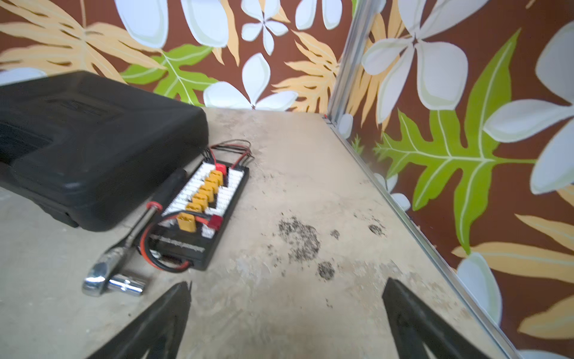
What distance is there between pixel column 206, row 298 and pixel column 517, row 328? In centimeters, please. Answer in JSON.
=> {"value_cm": 34.1}
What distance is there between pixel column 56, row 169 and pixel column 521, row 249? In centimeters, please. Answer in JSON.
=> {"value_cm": 46.3}
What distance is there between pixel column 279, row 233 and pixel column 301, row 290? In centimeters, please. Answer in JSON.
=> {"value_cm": 6.3}
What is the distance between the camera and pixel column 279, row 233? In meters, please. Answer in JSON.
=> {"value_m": 0.239}
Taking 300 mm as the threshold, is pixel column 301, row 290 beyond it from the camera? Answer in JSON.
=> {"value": false}
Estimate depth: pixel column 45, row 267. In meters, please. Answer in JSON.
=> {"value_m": 0.174}
